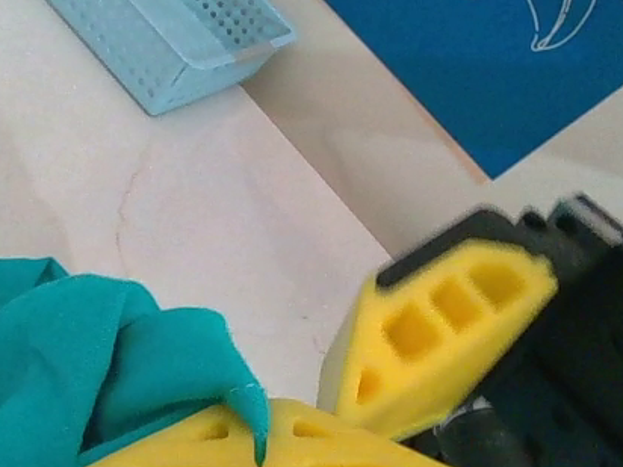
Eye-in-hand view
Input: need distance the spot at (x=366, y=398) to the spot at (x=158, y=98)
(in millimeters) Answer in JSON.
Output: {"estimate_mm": 489}
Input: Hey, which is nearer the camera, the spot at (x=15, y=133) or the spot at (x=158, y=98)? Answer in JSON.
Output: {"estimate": "spot at (x=15, y=133)"}
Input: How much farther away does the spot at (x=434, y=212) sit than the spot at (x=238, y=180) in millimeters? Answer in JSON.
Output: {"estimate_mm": 117}
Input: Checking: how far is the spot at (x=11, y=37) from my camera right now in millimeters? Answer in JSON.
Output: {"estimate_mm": 514}
